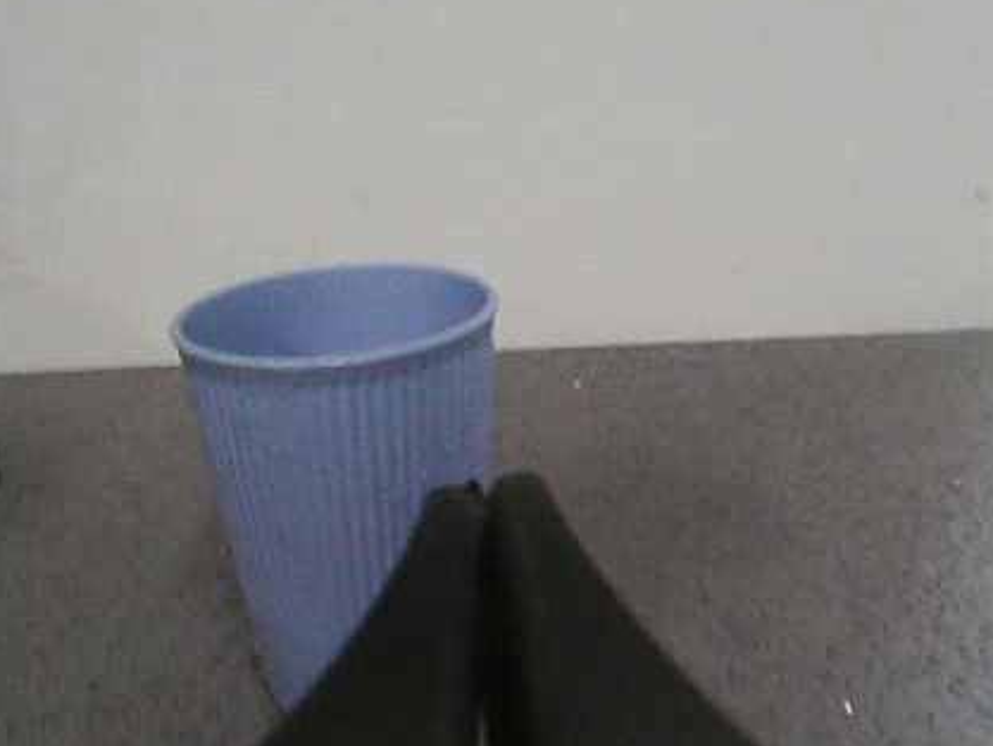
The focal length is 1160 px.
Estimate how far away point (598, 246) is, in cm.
55.7
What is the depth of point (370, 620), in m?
0.086
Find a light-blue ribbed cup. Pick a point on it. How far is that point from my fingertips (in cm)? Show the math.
Where the fingertips would meet: pixel (499, 565), depth ≈ 11.7 cm
Light-blue ribbed cup: pixel (336, 380), depth ≈ 25.7 cm
Forward = object depth - fingertip depth = 25.7 - 11.7 = 14.0 cm
Right of the fingertips ≈ -3.5 cm
Down from the fingertips ≈ -0.3 cm
Total distance = √(forward² + right² + down²) = √(14.0² + (-3.5)² + (-0.3)²) = 14.4 cm
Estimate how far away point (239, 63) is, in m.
0.544
